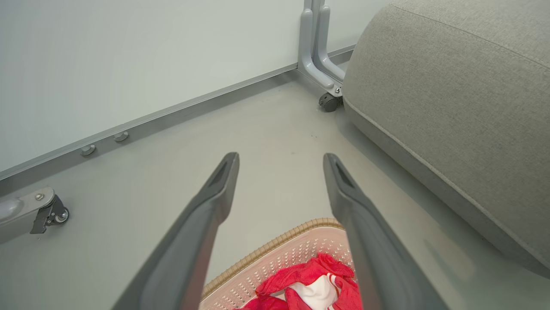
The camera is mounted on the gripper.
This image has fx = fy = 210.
From the camera, the point at x=435, y=253 is more distant than the point at x=505, y=186 by 9.7 centimetres.
In the real scene, the point at x=435, y=253 and the point at x=99, y=298 are separated by 60.0 centimetres, point to point.
In camera coordinates, the point at x=194, y=153 has a depth of 53.4 centimetres.
The estimated depth of the point at x=286, y=36 from the camera is 59.1 centimetres.
Looking through the camera, the point at x=99, y=298 is about 33.8 centimetres away.
